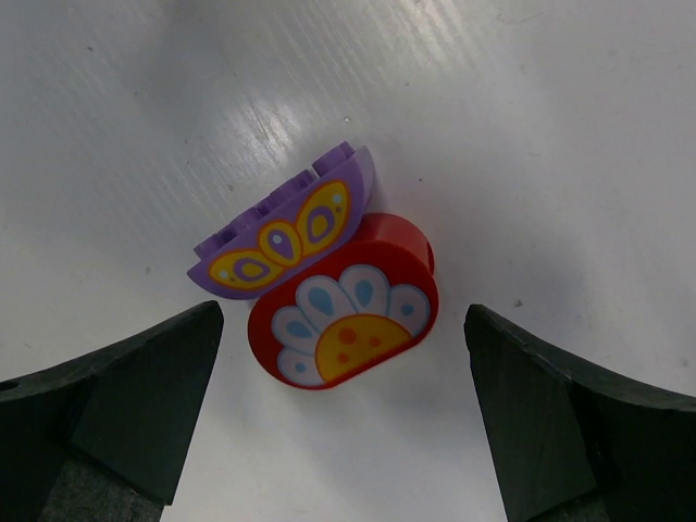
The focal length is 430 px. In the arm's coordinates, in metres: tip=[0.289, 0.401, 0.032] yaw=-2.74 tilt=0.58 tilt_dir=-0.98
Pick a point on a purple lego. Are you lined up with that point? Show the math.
Purple lego: at (310, 214)
Going straight down, the gripper lands at: (340, 312)
Gap right in the picture: about -0.004 m
Gap up in the picture: about 0.039 m
Picture right, in the arm's axes = (cos(yaw), sin(yaw)) = (cos(-2.74), sin(-2.74)) = (-0.920, -0.391)
Picture up, in the arm's axes = (-sin(yaw), cos(yaw)) = (0.391, -0.920)
Move = gap right * picture right + gap up * picture up = -0.004 * (-0.920, -0.391) + 0.039 * (0.391, -0.920) = (0.019, -0.034) m
Goal = tip + move = (0.289, 0.401) + (0.019, -0.034) = (0.308, 0.367) m
Distance to move = sqrt(0.019^2 + (-0.034)^2) = 0.039 m
Lined up (within 0.02 m)? 0.039 >= 0.02, so no
